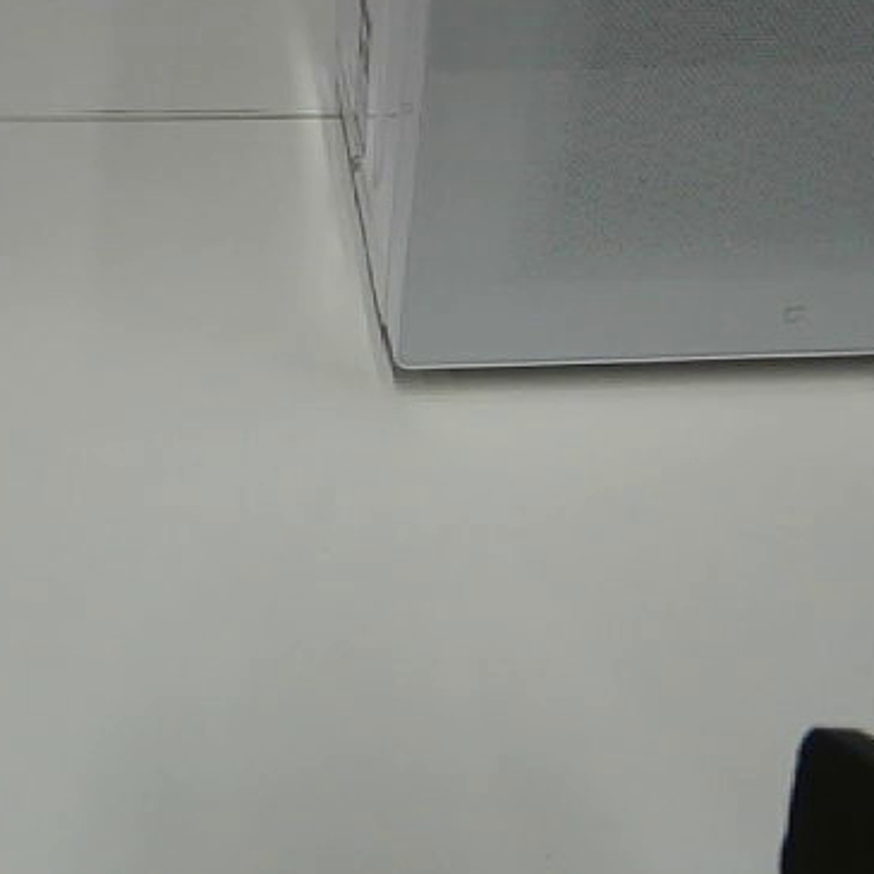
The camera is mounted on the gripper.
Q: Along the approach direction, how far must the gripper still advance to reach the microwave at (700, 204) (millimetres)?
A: About 286 millimetres, forward only.
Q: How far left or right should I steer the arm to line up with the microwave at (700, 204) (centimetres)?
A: It comes to 12.8 centimetres to the right.
